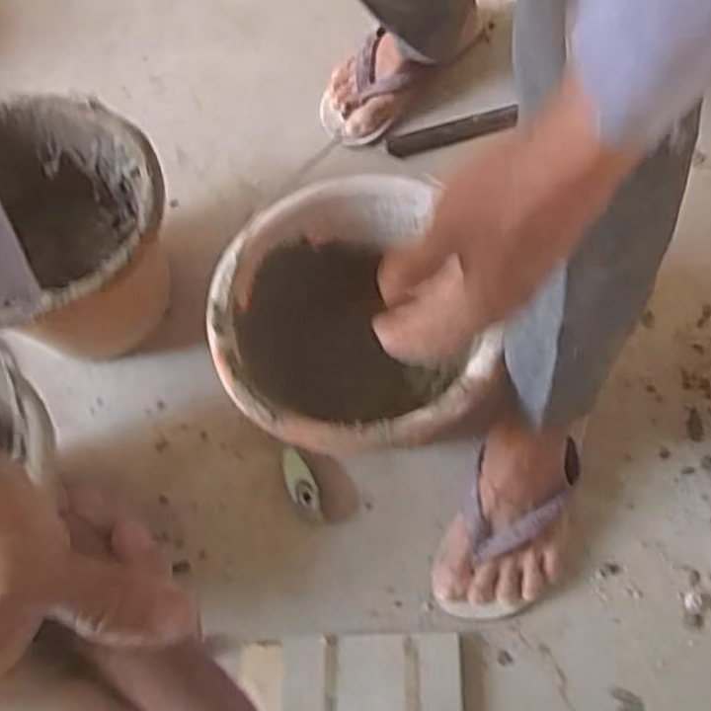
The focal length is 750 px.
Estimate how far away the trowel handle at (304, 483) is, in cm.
73.0
